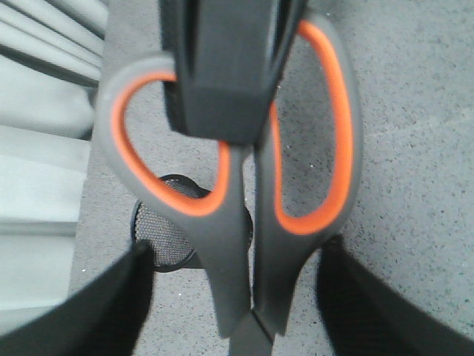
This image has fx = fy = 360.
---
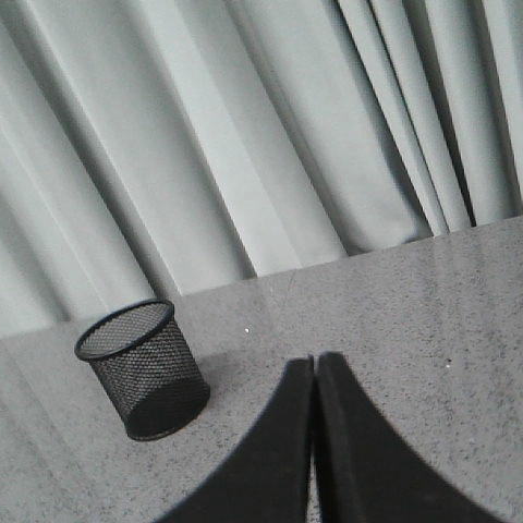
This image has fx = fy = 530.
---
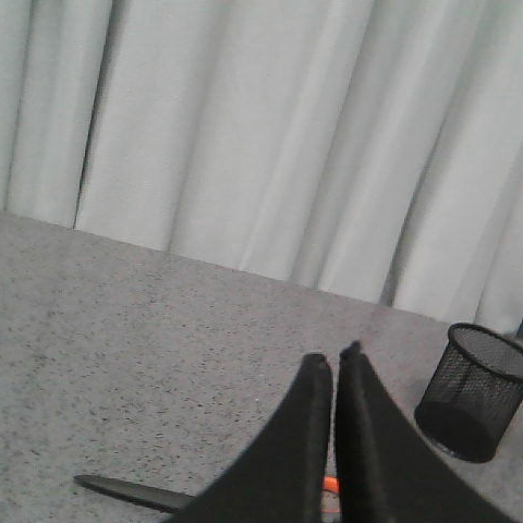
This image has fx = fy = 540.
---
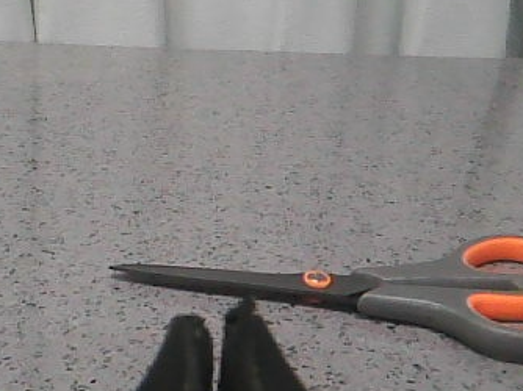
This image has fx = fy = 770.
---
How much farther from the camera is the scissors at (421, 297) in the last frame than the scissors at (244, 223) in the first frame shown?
6.8 in.

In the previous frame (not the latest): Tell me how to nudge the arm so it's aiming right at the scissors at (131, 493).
Left by 4.8 in, down by 7.4 in.

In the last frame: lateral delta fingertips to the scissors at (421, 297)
Right by 3.1 in.

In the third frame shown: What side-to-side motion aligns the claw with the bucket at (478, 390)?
Right by 5.0 in.

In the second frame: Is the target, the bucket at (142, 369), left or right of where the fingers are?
Left.

